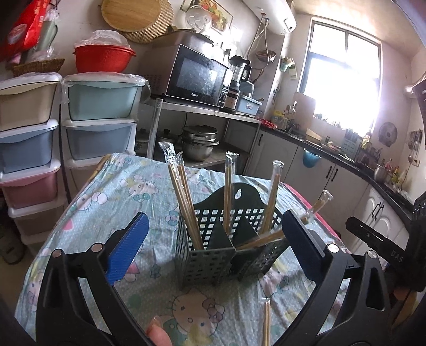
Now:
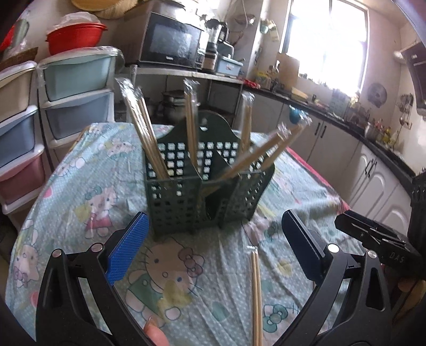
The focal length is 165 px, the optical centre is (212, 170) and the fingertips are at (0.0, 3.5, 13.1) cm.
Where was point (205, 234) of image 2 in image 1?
[226, 287]
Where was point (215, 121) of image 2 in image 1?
[248, 190]
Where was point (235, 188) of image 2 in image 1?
[259, 254]
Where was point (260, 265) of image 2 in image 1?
[271, 313]
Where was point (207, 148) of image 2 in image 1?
[237, 214]
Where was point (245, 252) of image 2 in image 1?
[259, 302]
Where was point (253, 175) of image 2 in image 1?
[275, 242]
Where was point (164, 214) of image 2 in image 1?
[195, 272]
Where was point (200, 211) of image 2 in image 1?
[226, 270]
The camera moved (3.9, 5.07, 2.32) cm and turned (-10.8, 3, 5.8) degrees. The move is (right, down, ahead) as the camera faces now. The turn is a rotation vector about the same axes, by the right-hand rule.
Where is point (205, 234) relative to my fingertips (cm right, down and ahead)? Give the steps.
Same point in image 1: (226, 287)
Lens distortion: too large to triangulate
Depth by eye ~ 23.8 cm
Right of the camera ~ -1.1 cm
Down from the camera ~ 9.9 cm
Offset = (right, down, depth) - fingertips = (-1.1, 9.9, 23.8) - (0.0, 3.5, 13.1) = (-1.1, 6.4, 10.7) cm
Between the fingers? no
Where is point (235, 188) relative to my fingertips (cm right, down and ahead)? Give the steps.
Same point in image 1: (259, 254)
Lens distortion: too large to triangulate
Depth by eye ~ 21.2 cm
Right of the camera = (x - centre x) * depth / focal length = (235 - 212) * 21.2 / 165 = 3.0 cm
Down from the camera = (y - centre y) * depth / focal length = (188 - 170) * 21.2 / 165 = 2.3 cm
Offset = (right, down, depth) - fingertips = (3.0, 2.3, 21.2) - (0.0, 3.5, 13.1) = (3.0, -1.2, 8.1) cm
Between the fingers? no
